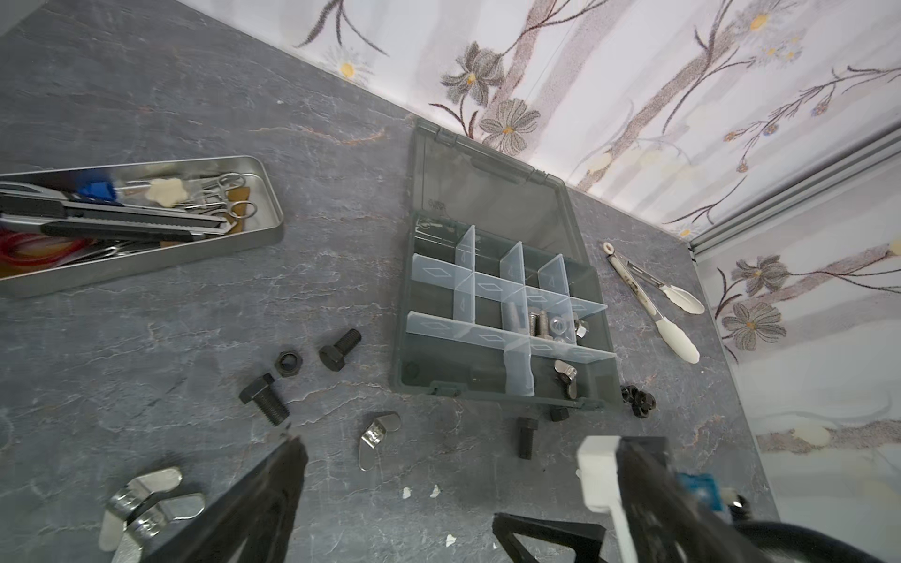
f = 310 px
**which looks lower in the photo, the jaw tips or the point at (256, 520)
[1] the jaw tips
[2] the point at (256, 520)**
2

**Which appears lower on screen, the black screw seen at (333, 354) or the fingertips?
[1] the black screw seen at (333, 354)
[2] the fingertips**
2

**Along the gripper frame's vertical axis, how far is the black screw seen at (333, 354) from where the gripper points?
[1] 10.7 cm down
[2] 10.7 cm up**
1

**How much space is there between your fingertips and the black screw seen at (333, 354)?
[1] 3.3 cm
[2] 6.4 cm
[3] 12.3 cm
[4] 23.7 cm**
4

